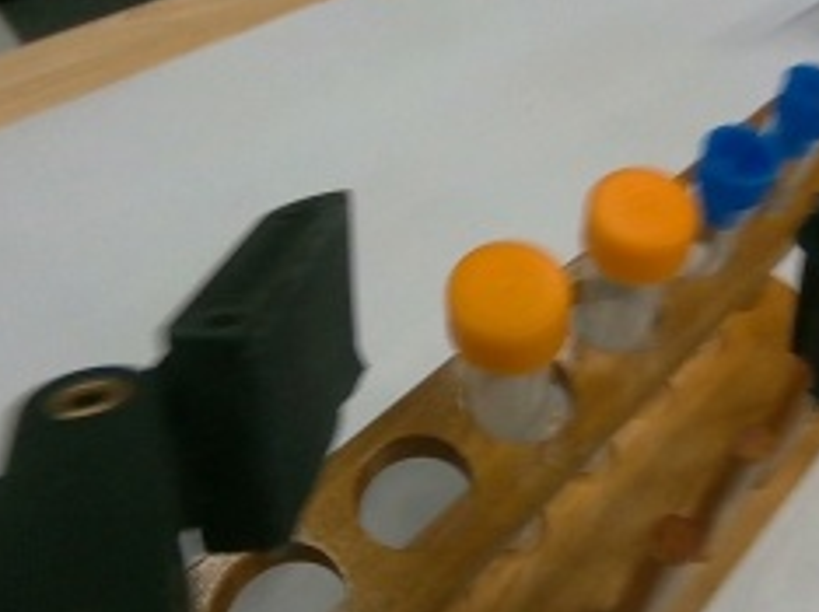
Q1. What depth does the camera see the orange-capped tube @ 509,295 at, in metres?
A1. 0.124 m from the camera.

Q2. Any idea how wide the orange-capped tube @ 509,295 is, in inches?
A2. Around 0.7 in across.

